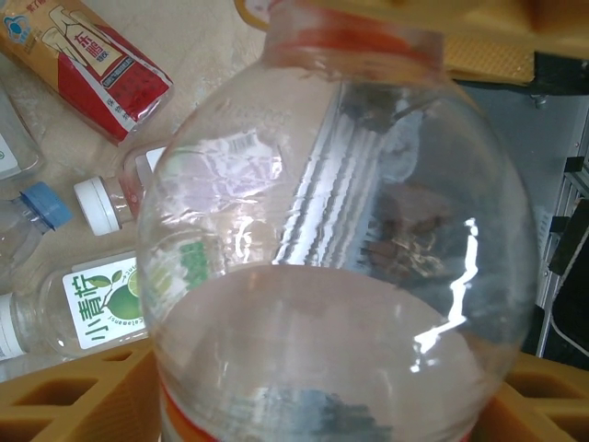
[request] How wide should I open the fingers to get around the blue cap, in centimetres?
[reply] approximately 1.5 cm
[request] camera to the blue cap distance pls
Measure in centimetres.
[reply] approximately 23.0 cm
